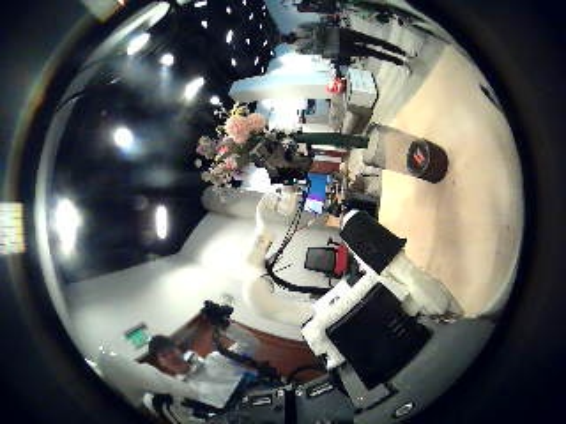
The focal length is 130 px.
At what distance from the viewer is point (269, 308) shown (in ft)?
1.109

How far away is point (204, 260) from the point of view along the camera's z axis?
7.109 feet

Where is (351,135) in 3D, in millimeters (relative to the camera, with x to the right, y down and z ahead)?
(185, -191, 292)

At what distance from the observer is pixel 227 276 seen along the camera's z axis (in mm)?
1933

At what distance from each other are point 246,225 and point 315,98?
374.8 centimetres

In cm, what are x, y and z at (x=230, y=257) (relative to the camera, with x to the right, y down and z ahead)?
(-87.1, 86.7, 224.6)

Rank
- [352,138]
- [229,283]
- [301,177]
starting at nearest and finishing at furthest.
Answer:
[352,138] → [301,177] → [229,283]

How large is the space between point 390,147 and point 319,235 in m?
2.650

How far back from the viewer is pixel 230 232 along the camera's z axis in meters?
2.713

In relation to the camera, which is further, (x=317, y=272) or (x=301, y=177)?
(x=317, y=272)

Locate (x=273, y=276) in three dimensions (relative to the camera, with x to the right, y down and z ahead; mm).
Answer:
(-23, 264, 488)

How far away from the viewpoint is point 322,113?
3.496 metres

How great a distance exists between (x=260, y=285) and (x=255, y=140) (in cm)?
45.4

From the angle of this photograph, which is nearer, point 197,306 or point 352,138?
point 352,138

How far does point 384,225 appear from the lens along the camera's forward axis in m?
0.550

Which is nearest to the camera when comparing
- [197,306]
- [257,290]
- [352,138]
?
[352,138]

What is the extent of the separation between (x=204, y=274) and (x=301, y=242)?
1.884 m

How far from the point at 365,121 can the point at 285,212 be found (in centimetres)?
318.5

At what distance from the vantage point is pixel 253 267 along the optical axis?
470 mm

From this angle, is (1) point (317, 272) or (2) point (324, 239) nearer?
(1) point (317, 272)

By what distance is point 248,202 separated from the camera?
280.6 centimetres

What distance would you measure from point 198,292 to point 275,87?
15.495ft

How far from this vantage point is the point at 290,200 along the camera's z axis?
0.548 meters
